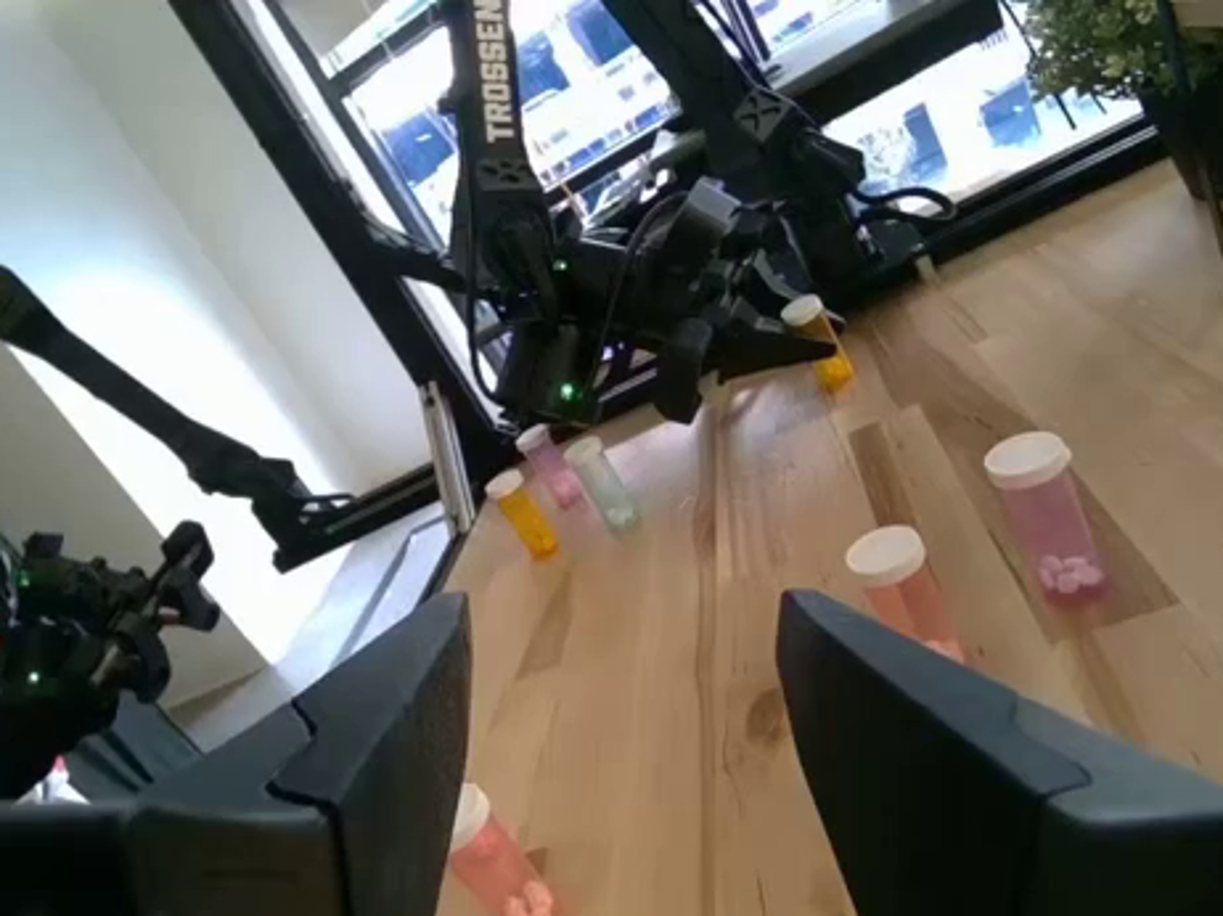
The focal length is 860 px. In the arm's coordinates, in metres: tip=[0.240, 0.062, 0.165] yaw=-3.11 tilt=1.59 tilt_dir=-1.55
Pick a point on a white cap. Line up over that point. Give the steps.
White cap: at (1025, 461)
Going straight down, the gripper lands: below the image
Gap right in the image ≈ 0.116 m
Gap up in the image ≈ 0.193 m
Image right, in the arm's axes = (cos(yaw), sin(yaw)) = (cos(-3.11), sin(-3.11)) = (-1.000, -0.032)
Image up, in the arm's axes = (-sin(yaw), cos(yaw)) = (0.032, -1.000)
Move = gap right × image right + gap up × image up = 0.116 × (-1.000, -0.032) + 0.193 × (0.032, -1.000) = (-0.110, -0.197) m
Target = tip + move = (0.240, 0.062) + (-0.110, -0.197) = (0.130, -0.135) m
Distance to move = √((-0.110)² + (-0.197)²) = 0.226 m
Lined up before the move (within 0.02 m)? 0.226 ≥ 0.02, so no
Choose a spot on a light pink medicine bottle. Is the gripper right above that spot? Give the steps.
Light pink medicine bottle: at (890, 554)
Going straight down, the gripper lands: below the image
Gap right in the image ≈ 0.058 m
Gap up in the image ≈ 0.178 m
Image right, in the arm's axes = (cos(yaw), sin(yaw)) = (cos(-3.11), sin(-3.11)) = (-1.000, -0.032)
Image up, in the arm's axes = (-sin(yaw), cos(yaw)) = (0.032, -1.000)
Move = gap right × image right + gap up × image up = 0.058 × (-1.000, -0.032) + 0.178 × (0.032, -1.000) = (-0.052, -0.180) m
Target = tip + move = (0.240, 0.062) + (-0.052, -0.180) = (0.188, -0.118) m
Distance to move = √((-0.052)² + (-0.180)²) = 0.187 m
Lined up (within 0.02 m)? 0.187 ≥ 0.02, so no
